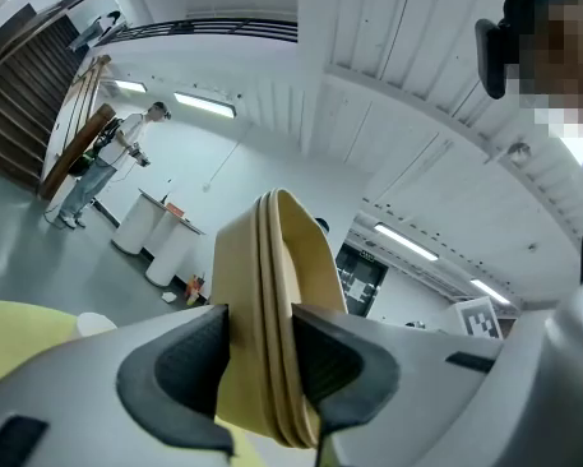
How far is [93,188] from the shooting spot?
4.126 feet

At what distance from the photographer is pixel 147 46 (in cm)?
153.6

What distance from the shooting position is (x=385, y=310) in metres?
4.459

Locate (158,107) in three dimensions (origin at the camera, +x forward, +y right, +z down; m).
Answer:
(1.485, -1.389, -1.352)

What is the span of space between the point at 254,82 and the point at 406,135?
1809 millimetres

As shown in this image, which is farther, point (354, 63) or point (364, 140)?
point (364, 140)

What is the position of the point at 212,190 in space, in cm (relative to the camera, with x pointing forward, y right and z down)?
(235.5, -104.3, -56.4)

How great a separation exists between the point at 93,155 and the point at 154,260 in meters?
1.333

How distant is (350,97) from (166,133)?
114.21 inches

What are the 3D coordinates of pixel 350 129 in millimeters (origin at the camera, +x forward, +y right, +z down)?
(2000, 703, -1156)

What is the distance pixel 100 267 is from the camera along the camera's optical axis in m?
1.130

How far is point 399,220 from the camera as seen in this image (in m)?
3.148

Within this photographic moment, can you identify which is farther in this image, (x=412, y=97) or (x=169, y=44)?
(x=169, y=44)

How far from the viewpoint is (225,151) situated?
8.230ft

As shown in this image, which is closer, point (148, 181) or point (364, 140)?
point (364, 140)

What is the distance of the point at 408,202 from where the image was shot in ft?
8.642

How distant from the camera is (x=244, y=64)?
1.510 m

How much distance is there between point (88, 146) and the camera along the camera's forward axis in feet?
3.933

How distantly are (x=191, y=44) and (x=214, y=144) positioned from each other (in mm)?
1448

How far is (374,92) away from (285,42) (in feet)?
3.412

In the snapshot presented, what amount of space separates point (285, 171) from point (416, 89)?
1.717m
